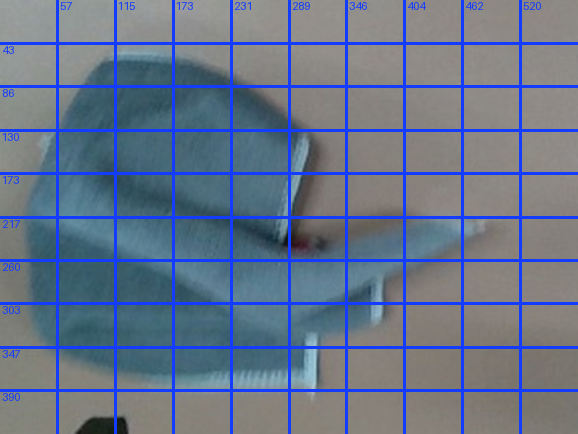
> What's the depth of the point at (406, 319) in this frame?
About 16.0 inches
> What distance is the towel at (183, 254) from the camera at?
About 14.6 inches
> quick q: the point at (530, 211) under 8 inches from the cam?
No
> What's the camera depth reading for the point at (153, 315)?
About 16.1 inches
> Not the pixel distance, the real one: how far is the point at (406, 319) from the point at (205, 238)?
About 4.5 inches
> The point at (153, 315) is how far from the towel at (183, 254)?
About 2.1 inches
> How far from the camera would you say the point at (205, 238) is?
About 14.5 inches
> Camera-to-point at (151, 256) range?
About 14.8 inches
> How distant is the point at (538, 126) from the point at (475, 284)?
About 3.4 inches
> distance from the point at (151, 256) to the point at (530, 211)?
About 7.2 inches
